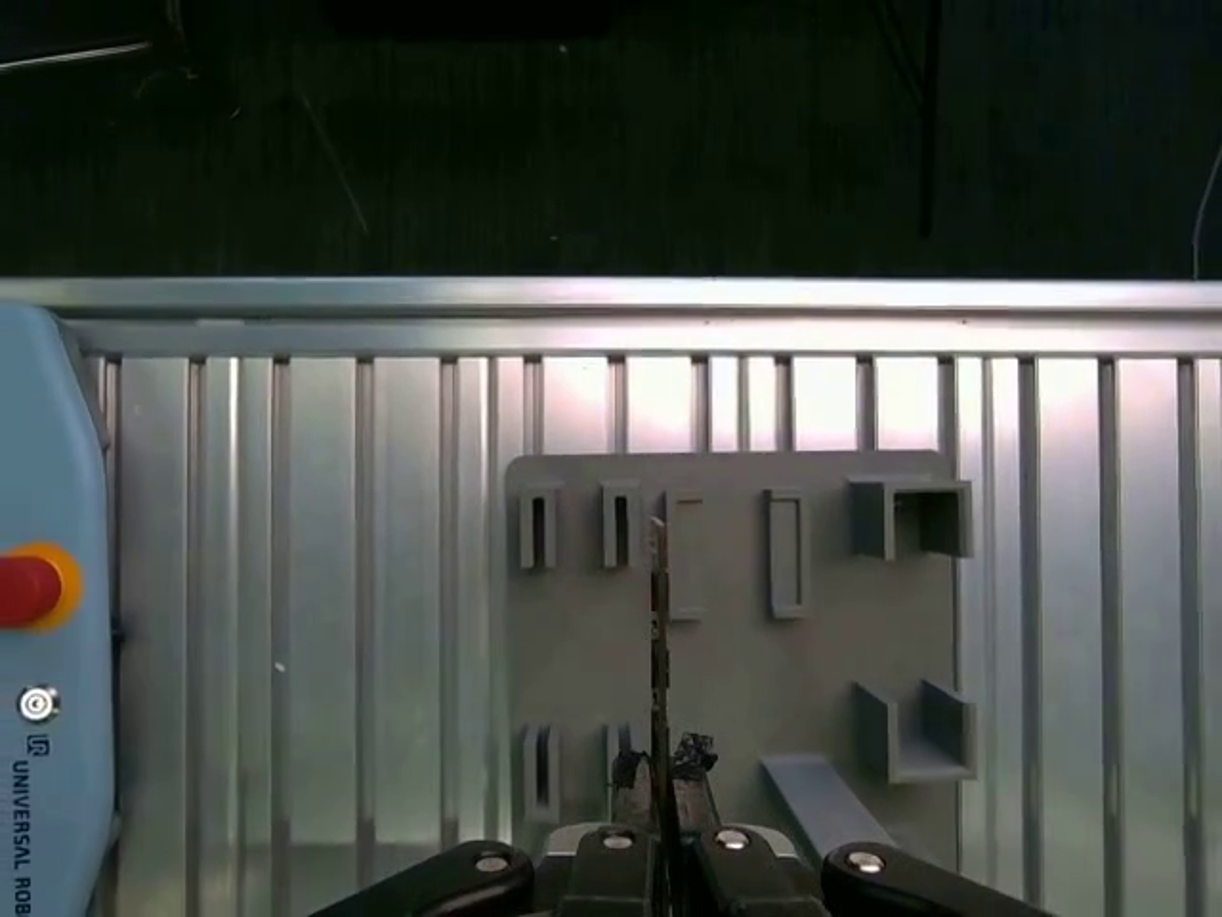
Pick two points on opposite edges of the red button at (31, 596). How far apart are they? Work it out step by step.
Real size ~ 2.7 cm
Edges: (31, 556), (31, 623)
Size in pixels = 623 - 556 = 67 px
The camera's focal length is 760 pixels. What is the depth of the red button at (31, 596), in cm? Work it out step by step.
Depth = focal length * real size / size in pixels = 760 * 2.7 / 67 = 30.6 cm
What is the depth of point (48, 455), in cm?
31.5
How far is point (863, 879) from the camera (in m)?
0.10
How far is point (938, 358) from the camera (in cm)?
36.2
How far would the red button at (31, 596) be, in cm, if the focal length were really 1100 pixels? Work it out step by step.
Depth = focal length * real size / size in pixels = 1100 * 2.7 / 67 = 44.3 cm
